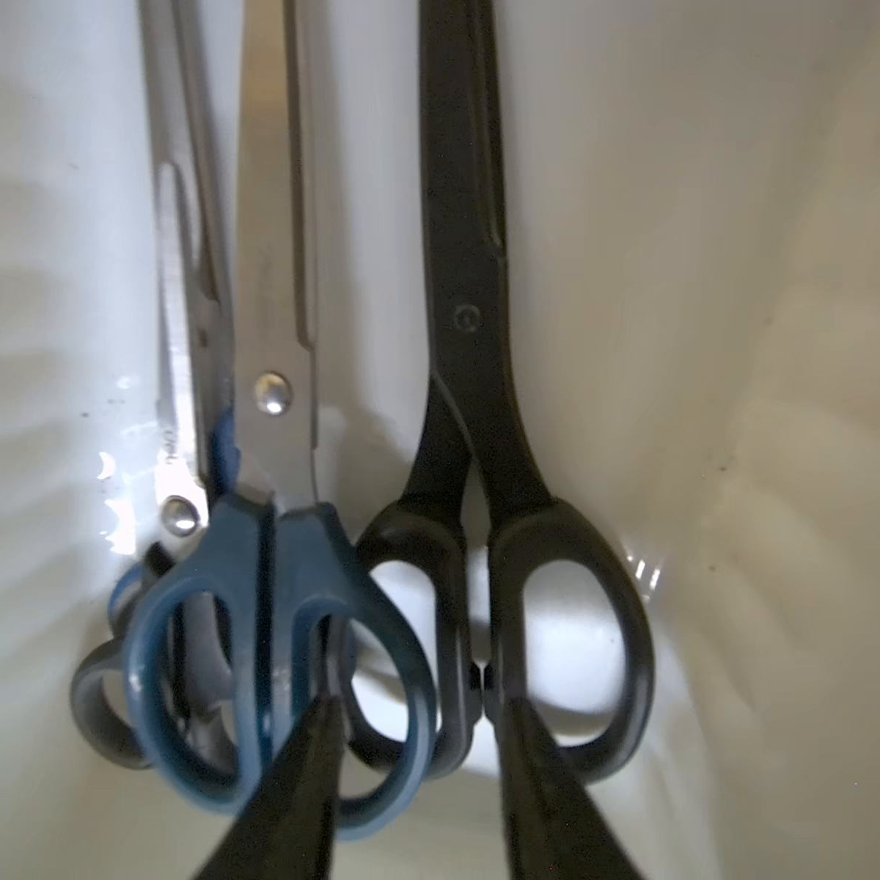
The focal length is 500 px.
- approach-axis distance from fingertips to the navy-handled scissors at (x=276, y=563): 1.2 centimeters
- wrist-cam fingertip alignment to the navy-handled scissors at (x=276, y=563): 2.6 centimeters to the left / 2.6 centimeters up
